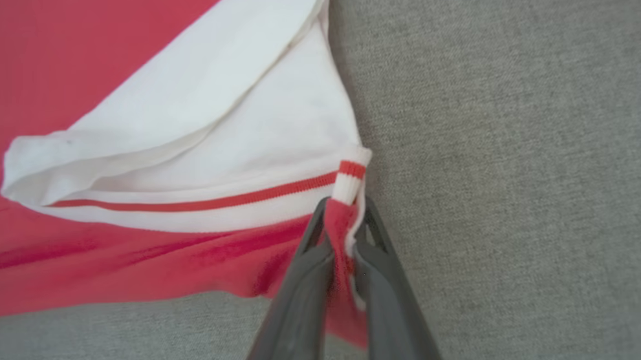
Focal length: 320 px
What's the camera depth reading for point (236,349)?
13cm, roughly.
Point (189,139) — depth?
I'd say 14cm.
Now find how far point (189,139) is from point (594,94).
~16cm
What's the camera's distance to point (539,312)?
Roughly 10cm from the viewpoint.
